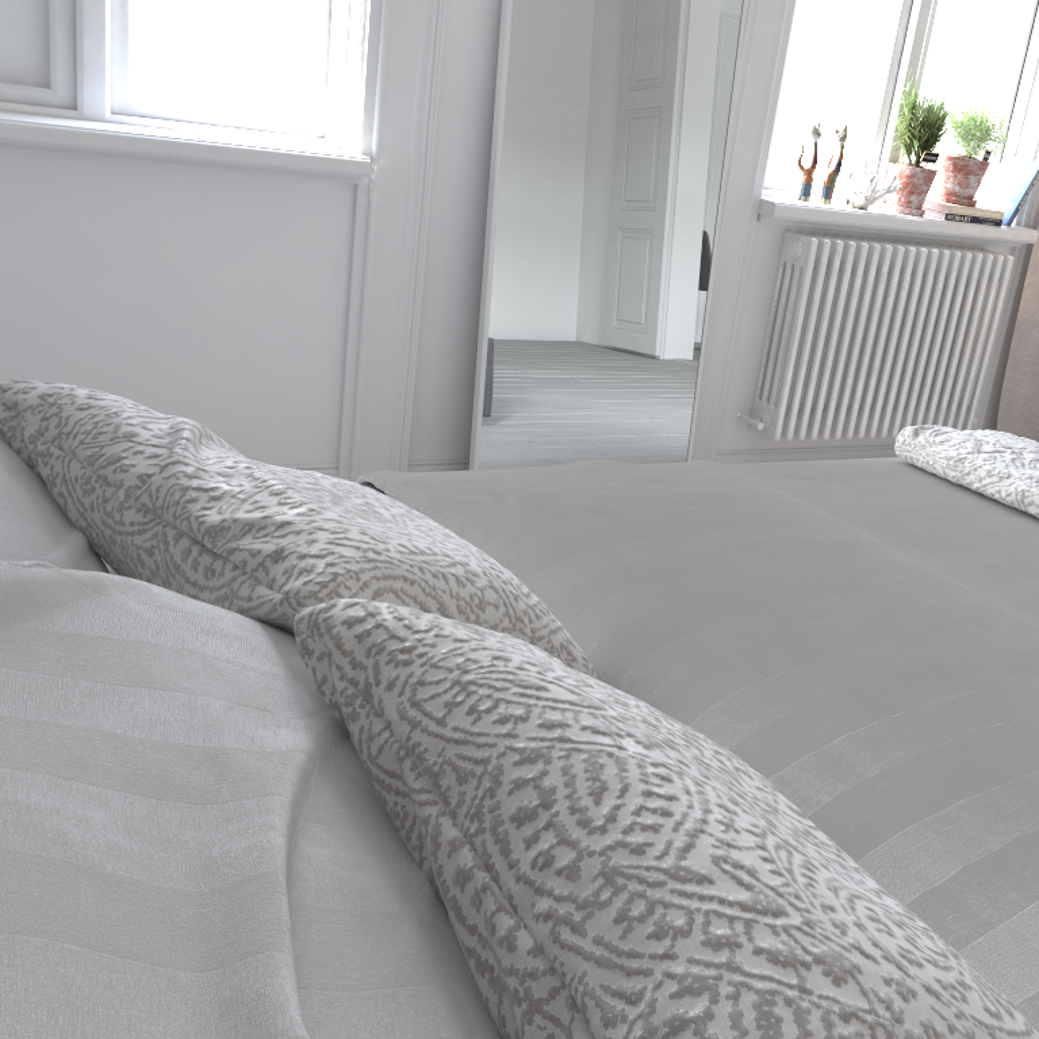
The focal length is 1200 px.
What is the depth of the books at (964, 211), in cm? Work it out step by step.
Endpoints: (924, 208), (1003, 218)
Actual size: about 24.8 cm
Size in pixels = sqrt((1003 - 924)^2 + (218 - 208)^2) = 80 px
Distance = focal length * actual size / size in pixels = 1200 * 24.8 / 80 = 372.0 cm
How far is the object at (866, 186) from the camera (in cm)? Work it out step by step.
Endpoints: (823, 185), (898, 188)
Actual size: about 22.1 cm
Size in pixels = sqrt((898 - 823)^2 + (188 - 185)^2) = 75 px
Distance = focal length * actual size / size in pixels = 1200 * 22.1 / 75 = 353.6 cm
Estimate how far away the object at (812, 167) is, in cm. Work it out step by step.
Endpoints: (817, 124), (801, 201)
Actual size: about 22.6 cm
Size in pixels = sqrt((817 - 801)^2 + (201 - 124)^2) = 79 px
Distance = focal length * actual size / size in pixels = 1200 * 22.6 / 79 = 343.3 cm
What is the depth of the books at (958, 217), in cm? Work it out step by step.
Endpoints: (924, 210), (1002, 218)
Actual size: about 24.7 cm
Size in pixels = sqrt((1002 - 924)^2 + (218 - 210)^2) = 78 px
Distance = focal length * actual size / size in pixels = 1200 * 24.7 / 78 = 380.0 cm
